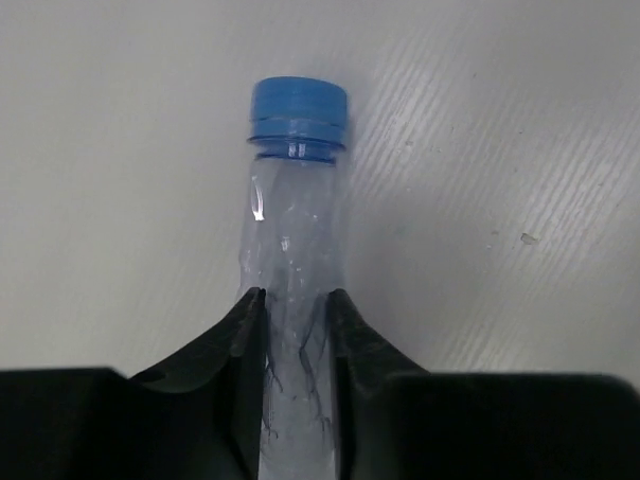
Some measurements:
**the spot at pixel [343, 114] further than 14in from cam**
Nope.

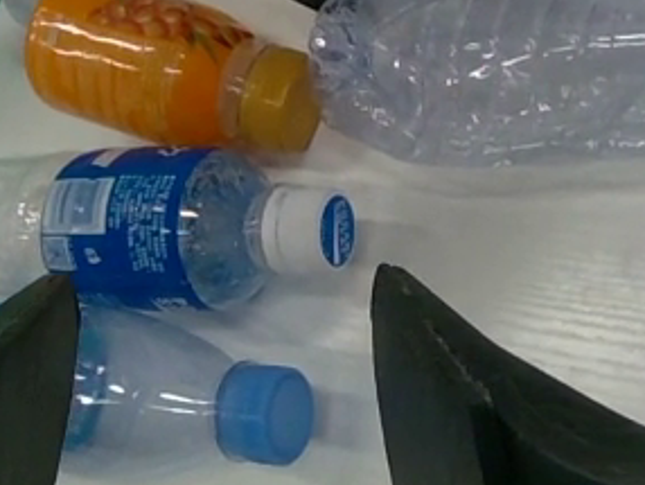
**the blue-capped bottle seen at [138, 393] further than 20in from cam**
Nope.

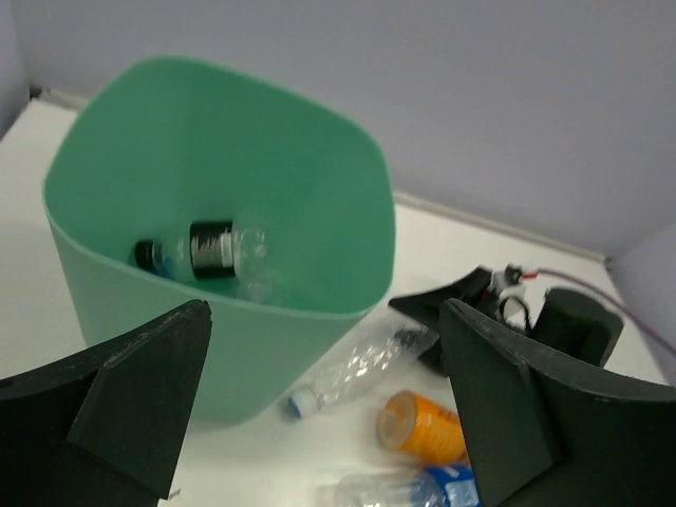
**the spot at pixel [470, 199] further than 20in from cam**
Yep.

